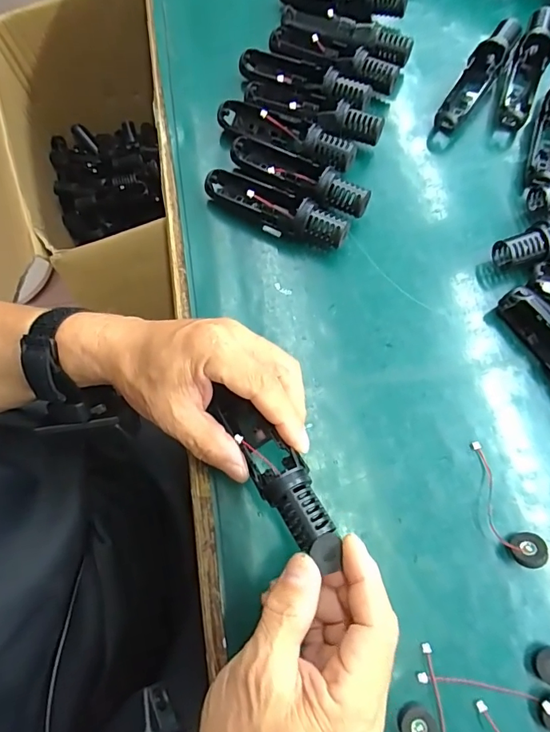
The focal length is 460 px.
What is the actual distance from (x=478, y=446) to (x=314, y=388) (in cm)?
12.1

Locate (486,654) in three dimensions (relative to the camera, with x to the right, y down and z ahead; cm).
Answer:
(13.0, 17.8, 28.0)

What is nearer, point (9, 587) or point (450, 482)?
point (9, 587)

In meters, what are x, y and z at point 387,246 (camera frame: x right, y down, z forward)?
(0.092, -0.098, 0.371)

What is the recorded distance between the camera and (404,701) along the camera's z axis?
272mm

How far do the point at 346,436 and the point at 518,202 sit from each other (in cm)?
25.5

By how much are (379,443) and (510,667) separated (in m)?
0.15

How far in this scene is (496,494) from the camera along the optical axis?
1.020ft

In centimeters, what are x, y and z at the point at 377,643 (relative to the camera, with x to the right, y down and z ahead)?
(4.7, 12.9, 21.1)

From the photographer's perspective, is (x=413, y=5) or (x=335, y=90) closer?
(x=335, y=90)

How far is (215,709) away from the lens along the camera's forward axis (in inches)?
8.43

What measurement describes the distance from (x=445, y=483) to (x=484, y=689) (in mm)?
121

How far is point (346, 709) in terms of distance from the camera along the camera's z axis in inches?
7.82

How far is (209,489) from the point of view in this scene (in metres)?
0.32

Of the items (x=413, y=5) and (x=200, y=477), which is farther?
(x=413, y=5)

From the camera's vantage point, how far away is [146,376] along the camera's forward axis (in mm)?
273

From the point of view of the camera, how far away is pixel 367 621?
218mm

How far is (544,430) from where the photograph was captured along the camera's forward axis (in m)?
0.32

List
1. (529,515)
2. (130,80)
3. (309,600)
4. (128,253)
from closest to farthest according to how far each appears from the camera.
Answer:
(309,600) → (529,515) → (128,253) → (130,80)

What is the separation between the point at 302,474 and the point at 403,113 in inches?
13.65

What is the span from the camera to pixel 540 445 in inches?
12.55

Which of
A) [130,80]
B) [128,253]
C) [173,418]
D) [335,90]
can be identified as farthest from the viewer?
[130,80]

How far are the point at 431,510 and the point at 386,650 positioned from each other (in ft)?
0.39
